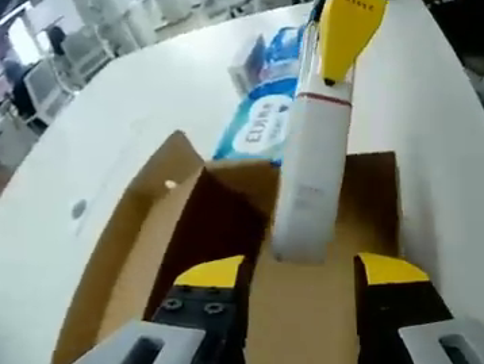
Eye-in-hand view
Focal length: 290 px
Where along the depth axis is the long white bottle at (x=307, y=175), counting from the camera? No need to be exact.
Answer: About 13 centimeters.
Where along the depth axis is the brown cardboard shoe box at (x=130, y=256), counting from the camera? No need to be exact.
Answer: About 31 centimeters.
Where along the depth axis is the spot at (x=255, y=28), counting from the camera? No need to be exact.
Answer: About 65 centimeters.
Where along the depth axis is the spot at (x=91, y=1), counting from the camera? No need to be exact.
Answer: About 262 centimeters.
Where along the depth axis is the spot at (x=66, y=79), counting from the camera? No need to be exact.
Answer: About 227 centimeters.
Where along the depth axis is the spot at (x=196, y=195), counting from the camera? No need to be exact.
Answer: About 23 centimeters.
